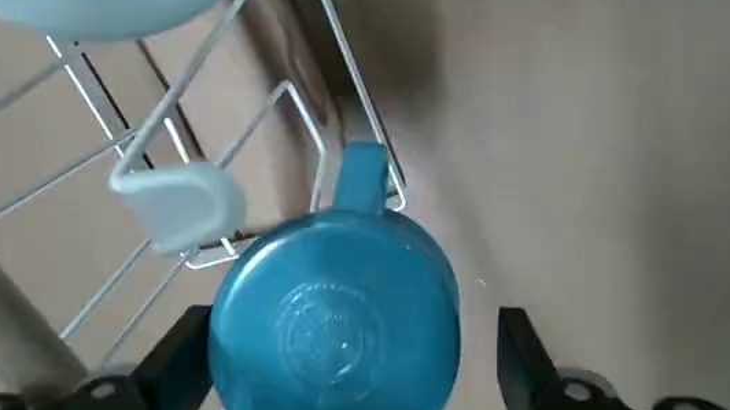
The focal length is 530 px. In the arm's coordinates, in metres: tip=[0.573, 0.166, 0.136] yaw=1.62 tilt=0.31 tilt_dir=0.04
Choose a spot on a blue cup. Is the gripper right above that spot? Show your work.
Blue cup: at (335, 344)
Where the gripper would land: (361, 319)
Offset right in the image ≈ -0.003 m
Offset up in the image ≈ 0.018 m, after correcting for the viewing angle (in raw pixels, the point is below the landing spot)
Image right, in the arm's axes = (cos(yaw), sin(yaw)) = (cos(1.62), sin(1.62)) = (-0.049, 0.999)
Image up, in the arm's axes = (-sin(yaw), cos(yaw)) = (-0.999, -0.049)
Move = offset right × image right + offset up × image up = -0.003 × (-0.049, 0.999) + 0.018 × (-0.999, -0.049) = (-0.018, -0.004) m
Target = tip + move = (0.573, 0.166) + (-0.018, -0.004) = (0.555, 0.162) m
Distance to move = √((-0.018)² + (-0.004)²) = 0.018 m
Lined up (within 0.02 m)? 0.018 < 0.02, so yes
